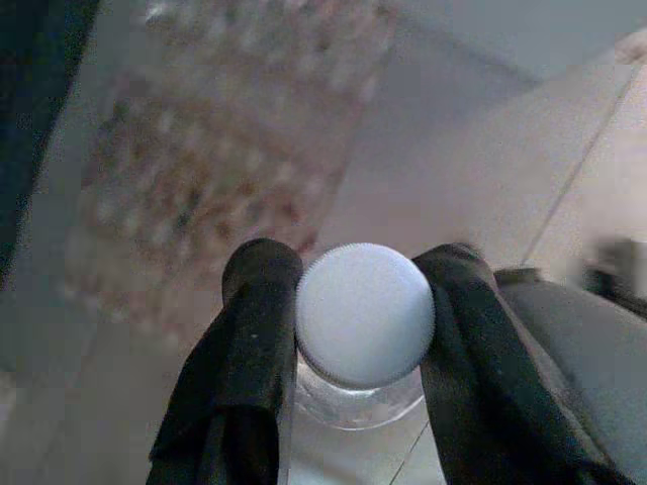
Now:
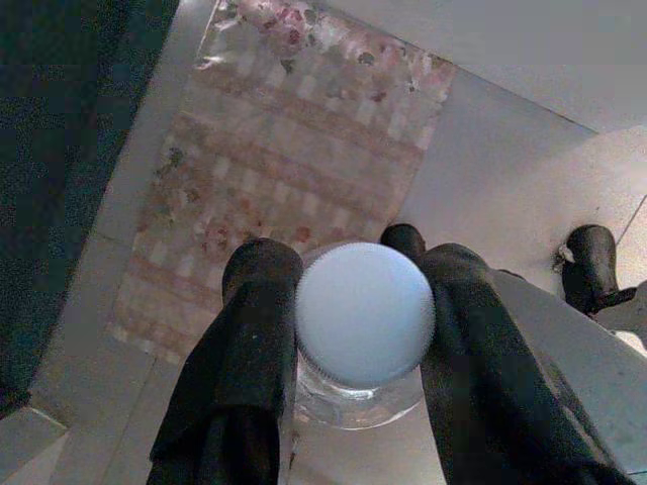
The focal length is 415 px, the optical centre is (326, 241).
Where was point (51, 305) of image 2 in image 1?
out of view
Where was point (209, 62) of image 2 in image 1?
[152, 9]
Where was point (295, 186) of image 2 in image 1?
[239, 140]
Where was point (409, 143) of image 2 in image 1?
[352, 97]
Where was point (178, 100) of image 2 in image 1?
[121, 52]
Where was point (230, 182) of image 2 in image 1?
[175, 137]
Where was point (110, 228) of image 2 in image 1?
[56, 183]
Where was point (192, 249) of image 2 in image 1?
[138, 205]
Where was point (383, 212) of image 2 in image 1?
[326, 166]
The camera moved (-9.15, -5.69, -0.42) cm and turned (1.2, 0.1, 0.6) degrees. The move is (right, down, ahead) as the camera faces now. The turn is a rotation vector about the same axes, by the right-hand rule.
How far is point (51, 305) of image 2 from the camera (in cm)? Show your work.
In image 1: out of view, so can't triangulate
Depth: about 70.5 cm
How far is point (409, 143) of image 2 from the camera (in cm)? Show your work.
In image 1: (352, 97)
Lens distortion: small
With the camera's turn undone = (352, 97) rotated by (-1.2, -0.1, -0.6) degrees = (350, 106)
Parallax in x = 350 - 409 = -59 px
Pixels from centre = 350 - 326 = 24 px
Depth = (focal length * move right - pixels from centre * move ahead) / parallax = (415 * (-9.15) - 24 * (-0.42)) / (-59) = (-3797.25 - (-10.08)) / (-59) = -3787.17 / (-59) = 64.2 cm
